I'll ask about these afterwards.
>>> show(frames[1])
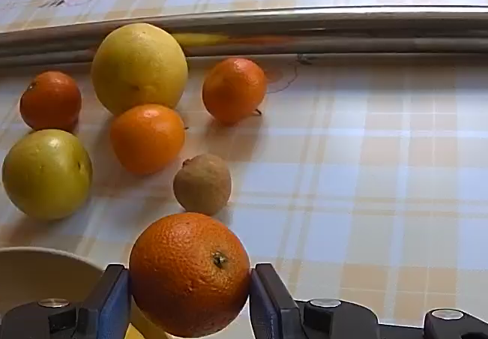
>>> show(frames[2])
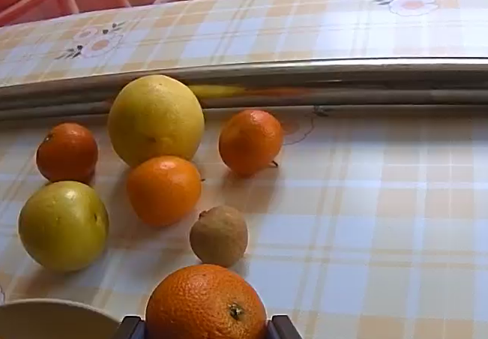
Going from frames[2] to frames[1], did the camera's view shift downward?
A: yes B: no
A

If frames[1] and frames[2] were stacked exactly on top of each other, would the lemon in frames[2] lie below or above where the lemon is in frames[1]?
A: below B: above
A

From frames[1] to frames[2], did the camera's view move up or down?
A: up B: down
A

